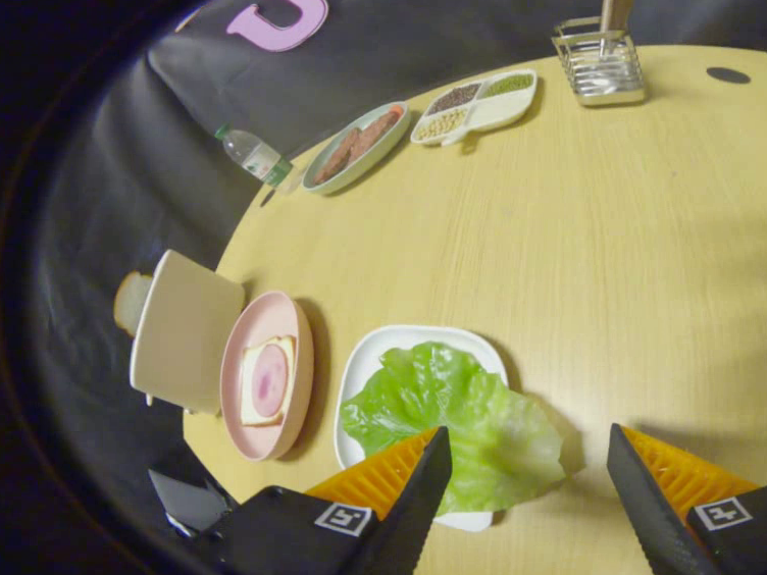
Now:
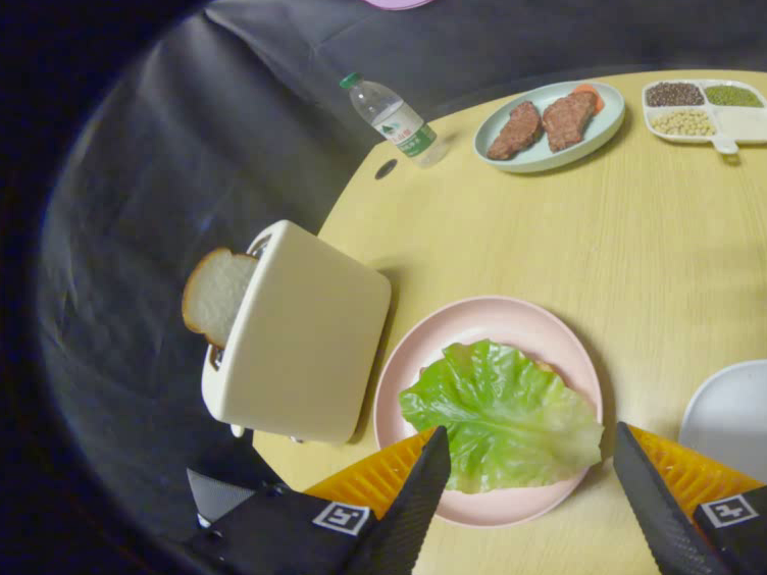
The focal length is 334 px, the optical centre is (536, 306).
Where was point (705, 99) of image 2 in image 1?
[475, 96]
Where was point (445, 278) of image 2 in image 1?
[269, 285]
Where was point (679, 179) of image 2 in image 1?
[418, 178]
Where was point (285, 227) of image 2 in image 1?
[167, 257]
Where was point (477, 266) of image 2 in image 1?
[284, 274]
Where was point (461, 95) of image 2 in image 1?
[329, 123]
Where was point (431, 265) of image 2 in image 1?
[266, 276]
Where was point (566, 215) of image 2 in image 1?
[337, 225]
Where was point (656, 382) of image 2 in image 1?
[346, 352]
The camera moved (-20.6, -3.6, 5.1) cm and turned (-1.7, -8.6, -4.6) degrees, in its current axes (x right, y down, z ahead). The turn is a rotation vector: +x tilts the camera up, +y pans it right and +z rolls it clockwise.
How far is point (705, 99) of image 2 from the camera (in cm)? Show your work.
Match in image 1: (475, 96)
Lens distortion: too large to triangulate
Depth: about 29.0 cm
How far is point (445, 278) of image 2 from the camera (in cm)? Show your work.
Match in image 1: (269, 285)
Lens distortion: too large to triangulate
Depth: about 34.5 cm
